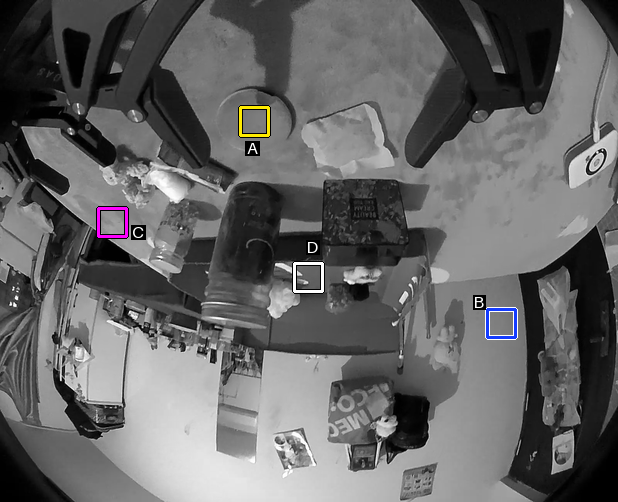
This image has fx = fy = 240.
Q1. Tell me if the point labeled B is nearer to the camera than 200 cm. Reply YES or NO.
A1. YES

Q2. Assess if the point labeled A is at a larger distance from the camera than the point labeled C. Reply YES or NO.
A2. NO

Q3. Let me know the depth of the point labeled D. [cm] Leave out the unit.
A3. 42.8

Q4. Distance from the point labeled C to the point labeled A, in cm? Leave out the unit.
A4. 34.2

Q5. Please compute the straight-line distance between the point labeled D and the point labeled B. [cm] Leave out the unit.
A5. 147.8

